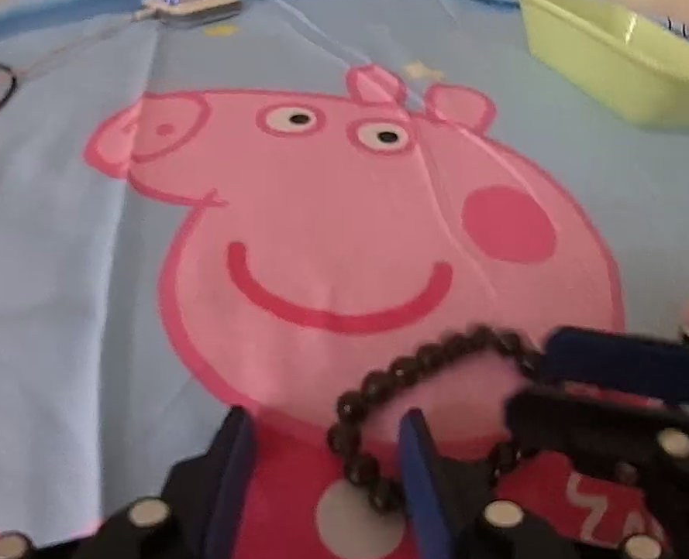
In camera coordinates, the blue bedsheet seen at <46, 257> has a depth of 15 centimeters.
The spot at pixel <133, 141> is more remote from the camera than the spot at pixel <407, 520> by 10 centimeters.
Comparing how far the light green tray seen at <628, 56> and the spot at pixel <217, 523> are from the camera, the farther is the light green tray seen at <628, 56>.
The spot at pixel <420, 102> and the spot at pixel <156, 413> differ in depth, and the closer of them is the spot at pixel <156, 413>.
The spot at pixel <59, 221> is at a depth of 17 centimeters.
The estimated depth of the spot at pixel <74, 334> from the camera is 13 centimeters.
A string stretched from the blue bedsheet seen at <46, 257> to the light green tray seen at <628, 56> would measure 33 centimeters.
